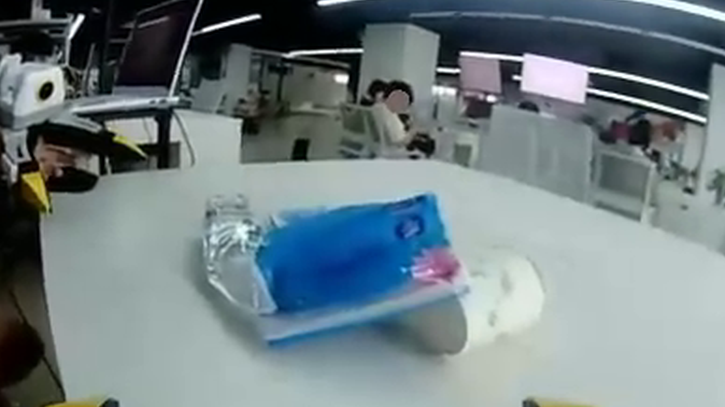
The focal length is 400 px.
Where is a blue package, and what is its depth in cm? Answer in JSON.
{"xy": [348, 254], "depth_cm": 25.5}
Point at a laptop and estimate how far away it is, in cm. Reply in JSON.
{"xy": [157, 43], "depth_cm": 78.4}
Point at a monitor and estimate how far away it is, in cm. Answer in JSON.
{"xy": [548, 77], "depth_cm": 286.7}
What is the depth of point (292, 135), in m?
5.16
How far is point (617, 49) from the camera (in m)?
3.79
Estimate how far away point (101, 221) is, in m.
0.47
